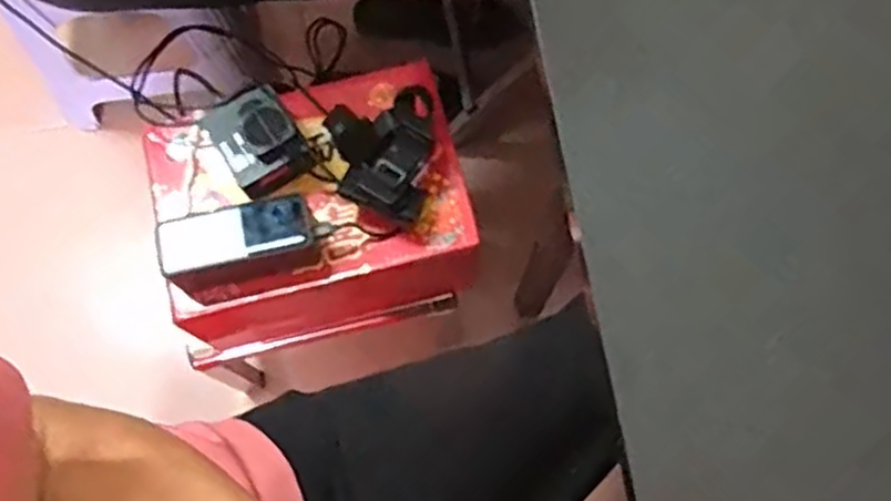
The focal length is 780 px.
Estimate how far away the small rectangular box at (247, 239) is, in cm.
67.3
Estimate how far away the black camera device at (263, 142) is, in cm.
69.6
